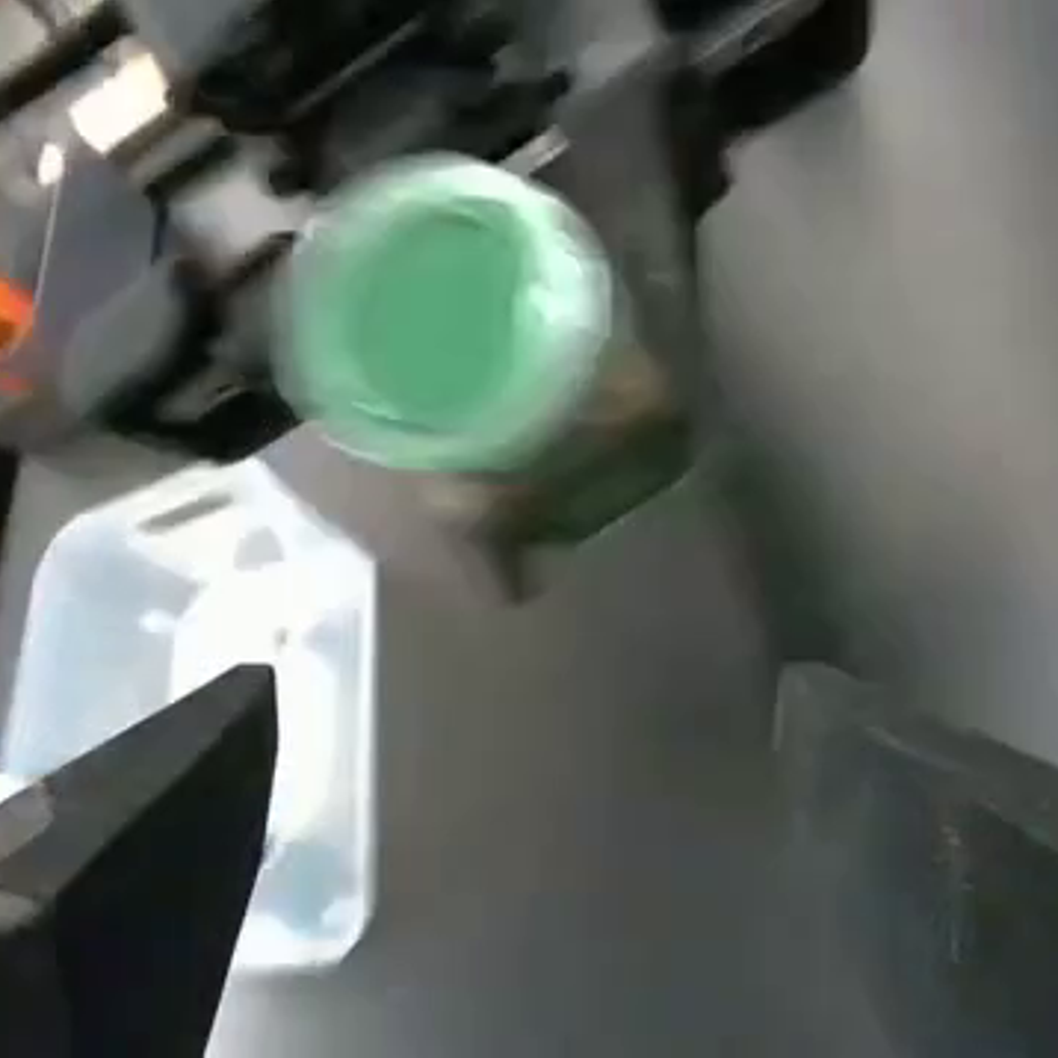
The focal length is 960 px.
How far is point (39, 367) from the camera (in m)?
0.564
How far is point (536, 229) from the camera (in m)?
0.127
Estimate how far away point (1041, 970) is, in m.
0.066
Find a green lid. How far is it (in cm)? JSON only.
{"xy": [450, 285], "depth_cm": 13.3}
